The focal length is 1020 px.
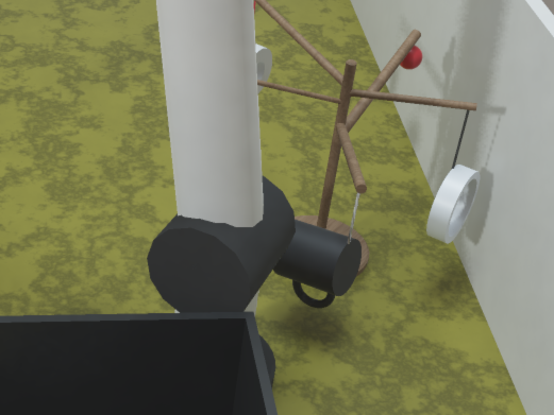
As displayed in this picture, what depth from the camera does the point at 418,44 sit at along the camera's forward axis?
157.8cm

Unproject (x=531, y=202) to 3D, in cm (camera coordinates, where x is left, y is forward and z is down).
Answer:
(-28.1, 114.6, -0.6)

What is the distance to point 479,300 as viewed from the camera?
1.291 m

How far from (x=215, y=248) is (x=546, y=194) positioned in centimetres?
38.8

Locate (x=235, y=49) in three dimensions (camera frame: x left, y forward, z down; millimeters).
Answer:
(35, 870, -135)

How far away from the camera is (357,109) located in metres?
1.251

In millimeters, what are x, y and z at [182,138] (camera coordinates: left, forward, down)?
(85, 915, -62)

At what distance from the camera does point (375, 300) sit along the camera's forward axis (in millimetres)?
1268

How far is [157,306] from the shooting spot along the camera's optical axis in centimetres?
120.8

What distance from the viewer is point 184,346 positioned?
960mm

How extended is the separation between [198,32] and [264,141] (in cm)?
70.0

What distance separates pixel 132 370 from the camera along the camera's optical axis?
38.07 inches

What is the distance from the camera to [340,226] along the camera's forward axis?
1.365 metres

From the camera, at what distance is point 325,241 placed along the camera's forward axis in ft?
3.722
